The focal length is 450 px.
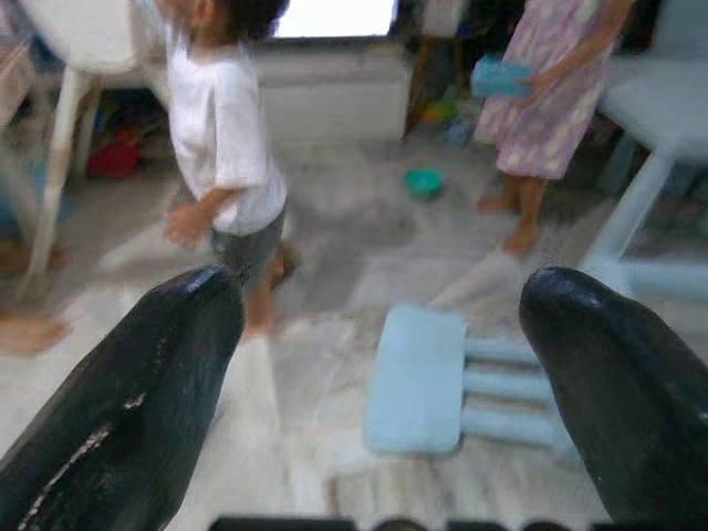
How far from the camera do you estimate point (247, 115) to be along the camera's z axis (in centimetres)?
71.1

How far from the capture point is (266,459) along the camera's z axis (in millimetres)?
851

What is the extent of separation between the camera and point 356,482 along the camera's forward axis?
0.831m

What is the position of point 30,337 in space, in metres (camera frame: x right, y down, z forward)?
(-0.705, 0.158, 0.970)

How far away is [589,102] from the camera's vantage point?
3.553ft

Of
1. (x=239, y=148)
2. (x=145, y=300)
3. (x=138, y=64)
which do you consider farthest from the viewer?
(x=138, y=64)

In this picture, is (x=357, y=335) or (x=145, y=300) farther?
(x=357, y=335)

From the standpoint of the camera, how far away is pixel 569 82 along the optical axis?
1.064 m

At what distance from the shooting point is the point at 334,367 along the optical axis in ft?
3.286

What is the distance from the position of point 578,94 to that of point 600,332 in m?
1.187

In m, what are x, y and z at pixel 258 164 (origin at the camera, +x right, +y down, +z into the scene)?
(-0.163, -0.166, 0.746)

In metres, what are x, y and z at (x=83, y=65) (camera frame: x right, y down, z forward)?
(-0.537, -0.391, 0.883)

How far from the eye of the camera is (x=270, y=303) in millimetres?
1025

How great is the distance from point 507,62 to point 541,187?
360mm

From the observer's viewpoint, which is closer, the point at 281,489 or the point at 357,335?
the point at 281,489

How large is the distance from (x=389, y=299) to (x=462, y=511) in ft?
1.694

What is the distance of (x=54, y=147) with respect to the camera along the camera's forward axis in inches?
37.04

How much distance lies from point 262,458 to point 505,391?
50.6 centimetres

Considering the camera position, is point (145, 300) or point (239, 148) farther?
point (239, 148)

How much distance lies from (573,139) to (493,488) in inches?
33.98

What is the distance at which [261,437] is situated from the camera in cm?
88.1

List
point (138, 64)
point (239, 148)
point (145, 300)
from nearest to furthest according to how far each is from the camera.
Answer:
point (145, 300)
point (239, 148)
point (138, 64)

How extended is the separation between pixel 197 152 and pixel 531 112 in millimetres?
841
